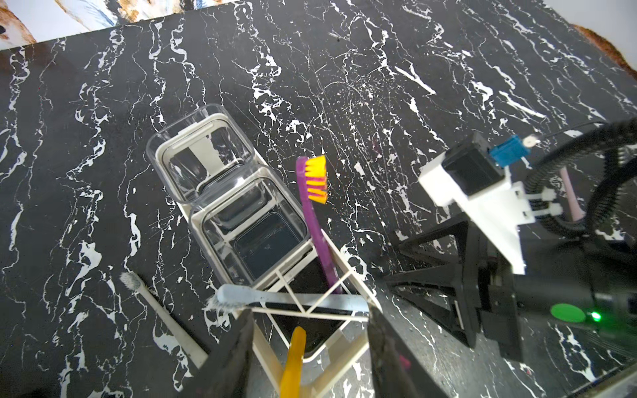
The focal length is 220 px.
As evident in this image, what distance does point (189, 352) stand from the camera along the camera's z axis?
227mm

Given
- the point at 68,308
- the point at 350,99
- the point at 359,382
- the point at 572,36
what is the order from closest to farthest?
the point at 359,382
the point at 68,308
the point at 350,99
the point at 572,36

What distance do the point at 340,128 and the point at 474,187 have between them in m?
0.21

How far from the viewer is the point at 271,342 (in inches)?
9.26

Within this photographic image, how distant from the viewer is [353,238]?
0.903 feet

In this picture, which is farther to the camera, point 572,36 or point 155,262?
point 572,36

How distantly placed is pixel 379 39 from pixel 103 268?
525 mm

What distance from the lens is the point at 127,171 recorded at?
0.31 meters

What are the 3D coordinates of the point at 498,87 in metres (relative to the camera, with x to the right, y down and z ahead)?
(0.309, -0.166, 0.367)

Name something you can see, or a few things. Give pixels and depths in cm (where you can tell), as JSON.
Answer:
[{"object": "yellow handle", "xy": [293, 358]}, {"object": "purple toothbrush", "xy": [311, 214], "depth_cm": 13.1}, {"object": "light blue toothbrush", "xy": [287, 298]}, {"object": "white toothbrush", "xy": [162, 313], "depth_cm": 23.8}, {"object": "toothbrush holder", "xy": [251, 224]}]

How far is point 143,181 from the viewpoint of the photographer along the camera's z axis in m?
0.30

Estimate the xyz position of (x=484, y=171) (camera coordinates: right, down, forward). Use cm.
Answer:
(11.5, -1.4, 14.8)

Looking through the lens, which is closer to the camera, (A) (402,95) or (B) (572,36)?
(A) (402,95)

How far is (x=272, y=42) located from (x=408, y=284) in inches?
16.49

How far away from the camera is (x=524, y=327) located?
0.24 metres

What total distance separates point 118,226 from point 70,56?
0.34m

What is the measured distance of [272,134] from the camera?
330mm

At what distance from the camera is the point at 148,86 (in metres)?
0.36
